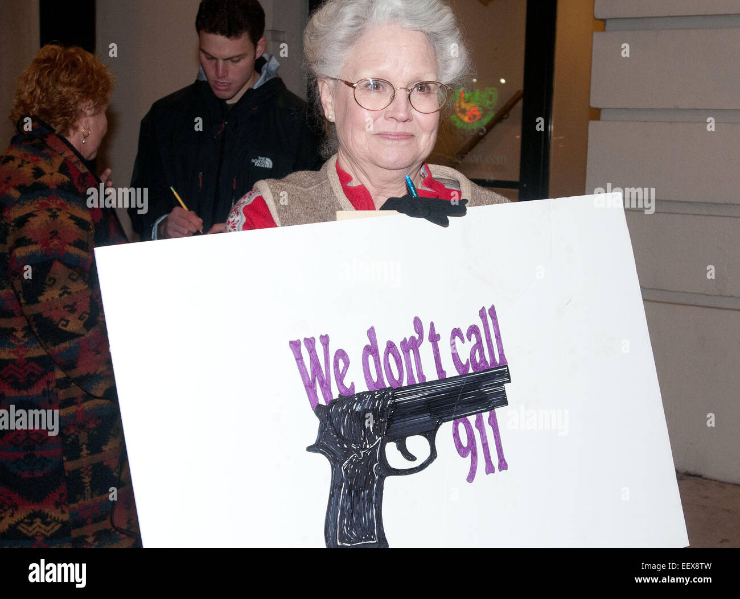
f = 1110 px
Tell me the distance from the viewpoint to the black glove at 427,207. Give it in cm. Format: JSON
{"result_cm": 119.8}
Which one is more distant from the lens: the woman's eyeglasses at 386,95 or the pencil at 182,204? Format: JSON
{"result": "pencil"}
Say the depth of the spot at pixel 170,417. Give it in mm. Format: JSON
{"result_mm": 1087}
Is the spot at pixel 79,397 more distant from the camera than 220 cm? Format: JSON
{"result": false}
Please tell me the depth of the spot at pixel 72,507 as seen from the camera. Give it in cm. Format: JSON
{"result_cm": 168.7}
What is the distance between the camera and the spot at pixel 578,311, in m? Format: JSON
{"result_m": 1.251}
